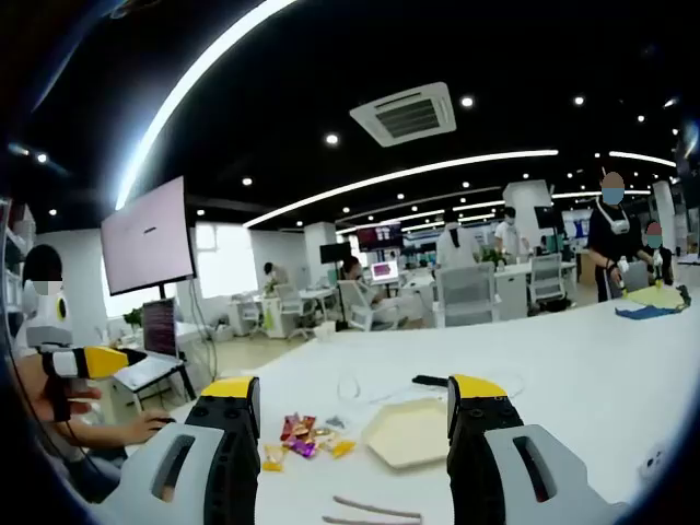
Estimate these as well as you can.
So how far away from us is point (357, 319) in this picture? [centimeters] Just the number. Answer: 237.9
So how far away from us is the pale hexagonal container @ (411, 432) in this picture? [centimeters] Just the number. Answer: 38.6
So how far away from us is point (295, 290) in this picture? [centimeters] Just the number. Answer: 384.0
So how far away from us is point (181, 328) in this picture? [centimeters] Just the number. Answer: 193.5
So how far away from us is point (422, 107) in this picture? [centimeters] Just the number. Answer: 174.5
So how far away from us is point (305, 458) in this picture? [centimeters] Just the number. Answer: 34.2
